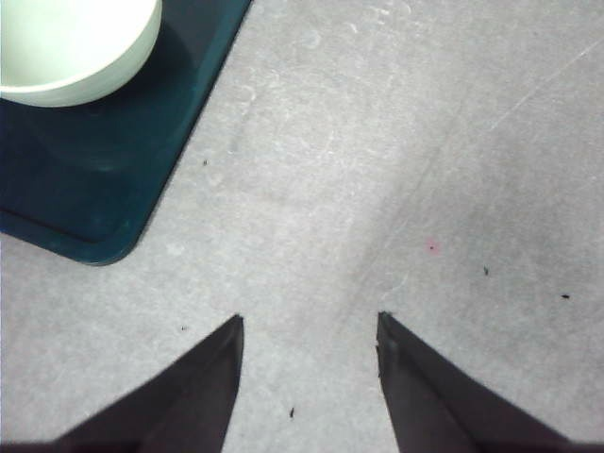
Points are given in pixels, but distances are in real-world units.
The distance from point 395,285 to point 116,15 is 262 mm.
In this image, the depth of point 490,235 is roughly 281 mm.
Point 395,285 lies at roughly 271 mm from the camera.
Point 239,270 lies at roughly 267 mm from the camera.
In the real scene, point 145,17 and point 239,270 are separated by 151 mm, point to point.
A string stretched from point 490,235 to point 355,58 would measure 153 mm.
